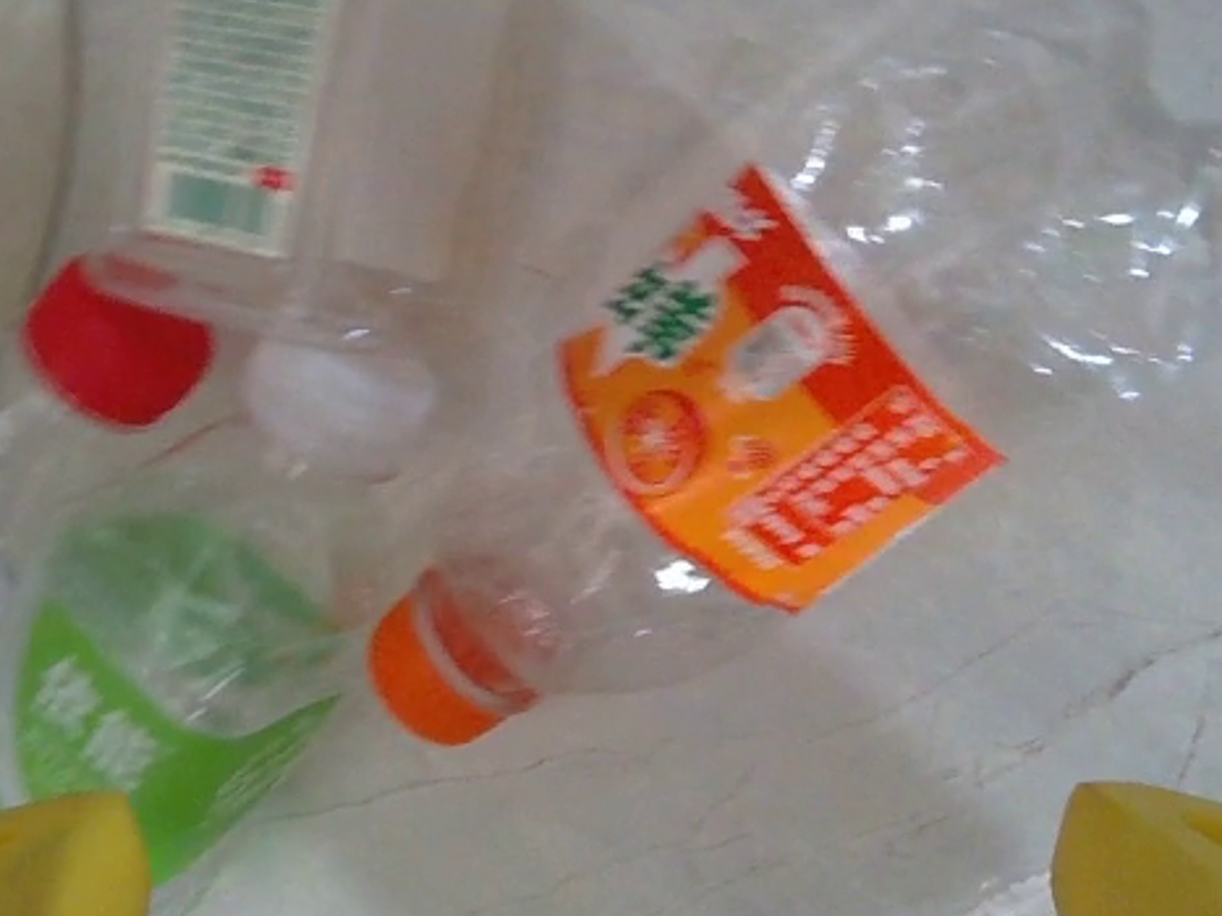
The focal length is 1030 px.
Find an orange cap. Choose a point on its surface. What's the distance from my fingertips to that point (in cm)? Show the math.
Where the fingertips would meet: at (595, 841), depth: about 9.3 cm
Orange cap: at (414, 673), depth: about 18.2 cm
Forward = object depth - fingertip depth = 18.2 - 9.3 = 8.9 cm
Right of the fingertips: about -3.1 cm
Down from the fingertips: about 0.4 cm
Straight-line distance = sqrt(forward^2 + right^2 + down^2) = sqrt(8.9^2 + (-3.1)^2 + 0.4^2) = 9.4 cm
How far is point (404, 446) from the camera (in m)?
0.18
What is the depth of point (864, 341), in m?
0.13
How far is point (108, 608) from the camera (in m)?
0.18
